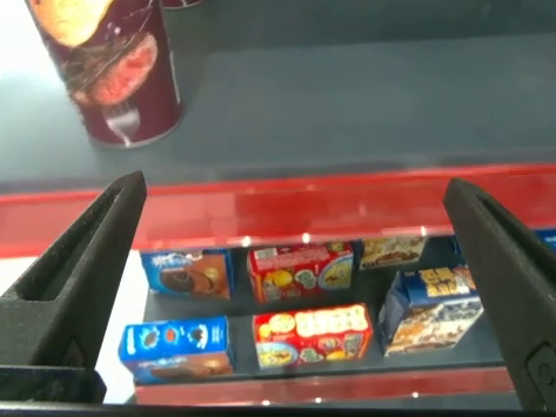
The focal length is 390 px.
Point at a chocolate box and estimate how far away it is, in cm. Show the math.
Location: (176, 350)
Endpoints: (119, 355), (229, 345)
Apparent size = sqrt((229 - 119)**2 + (355 - 345)**2) = 110 px
Real size ~ 13.5 cm
Distance from the camera = focal length * real size / apparent size = 390 * 13.5 / 110 = 47.9 cm
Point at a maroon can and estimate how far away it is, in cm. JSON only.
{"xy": [101, 28], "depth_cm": 18.4}
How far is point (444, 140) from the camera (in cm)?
22.6
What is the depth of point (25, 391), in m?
0.063
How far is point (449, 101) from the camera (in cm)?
25.3
